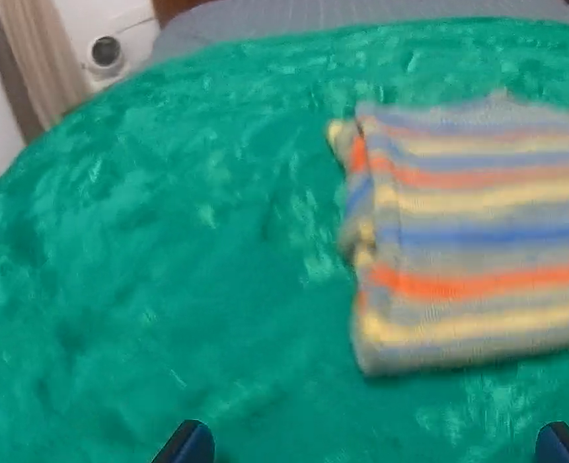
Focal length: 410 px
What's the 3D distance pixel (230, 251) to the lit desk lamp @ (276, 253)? No lit desk lamp in view, so I can't say.
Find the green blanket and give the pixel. (113, 268)
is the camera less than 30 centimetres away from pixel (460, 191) Yes
